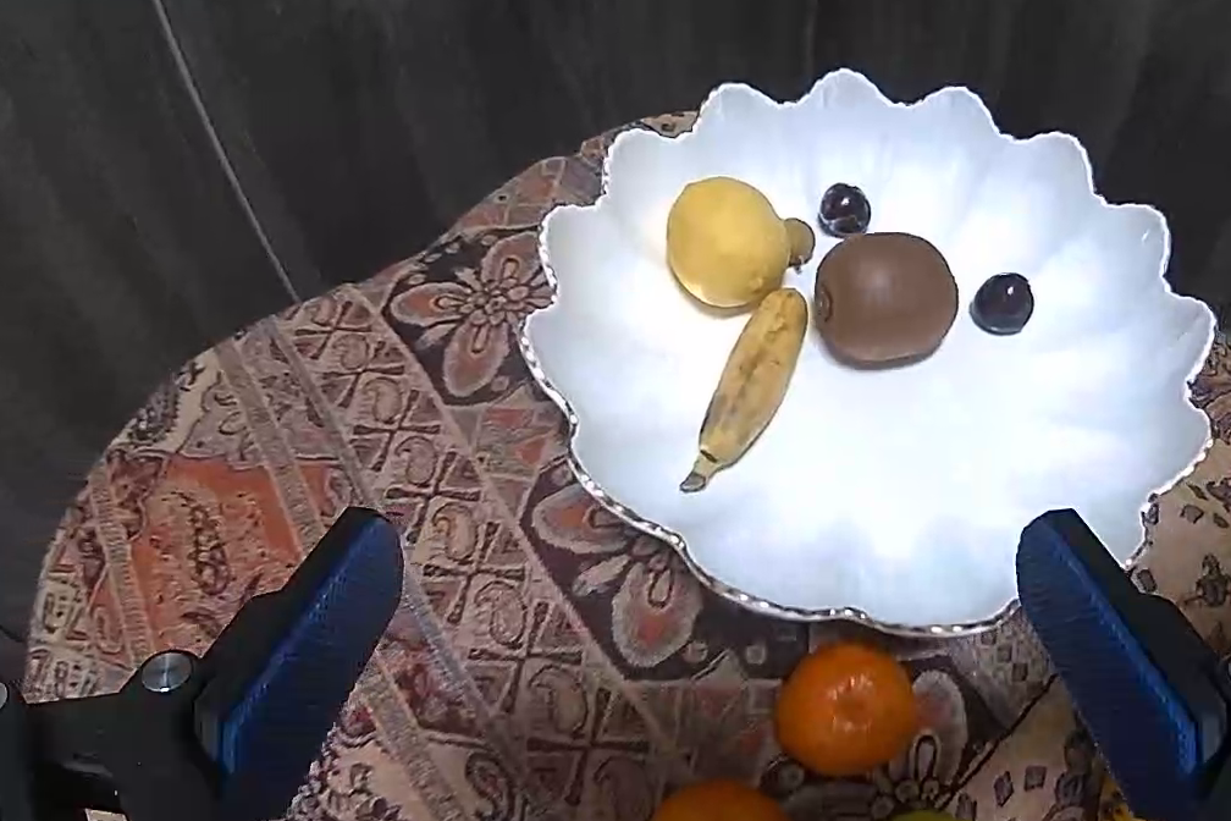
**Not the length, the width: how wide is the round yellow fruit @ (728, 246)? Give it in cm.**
5.3 centimetres.

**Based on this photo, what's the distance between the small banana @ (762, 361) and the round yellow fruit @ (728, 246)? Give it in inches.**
2.2 inches.

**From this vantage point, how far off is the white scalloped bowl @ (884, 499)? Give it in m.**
0.291 metres.

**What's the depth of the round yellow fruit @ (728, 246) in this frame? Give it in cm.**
32.8 centimetres.

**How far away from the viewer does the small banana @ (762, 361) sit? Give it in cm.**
30.2 centimetres.

